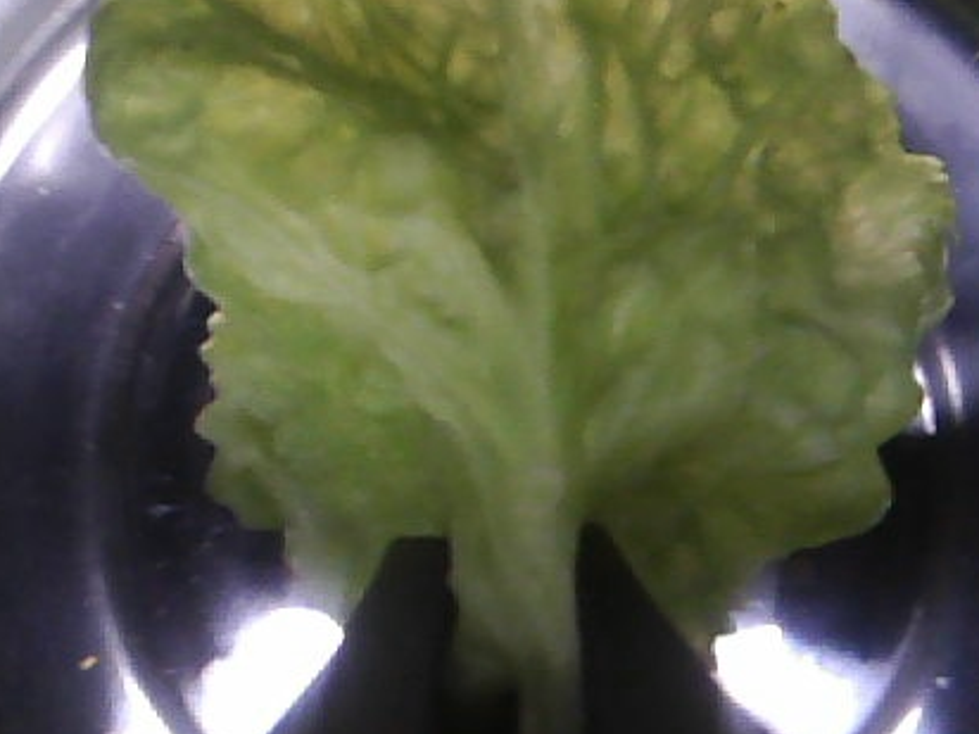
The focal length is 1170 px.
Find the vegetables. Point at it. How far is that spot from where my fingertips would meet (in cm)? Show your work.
Where the fingertips would meet: pixel (492, 610), depth: about 12.0 cm
Vegetables: pixel (519, 248), depth: about 10.5 cm
Ahead = object depth - fingertip depth = 10.5 - 12.0 = -1.5 cm
Right of the fingertips: about 0.2 cm
Down from the fingertips: about -3.6 cm
Total distance = sqrt(ahead^2 + right^2 + down^2) = sqrt((-1.5)^2 + 0.2^2 + (-3.6)^2) = 3.9 cm
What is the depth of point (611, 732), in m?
0.081
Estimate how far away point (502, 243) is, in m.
0.105
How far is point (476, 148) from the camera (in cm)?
10.9
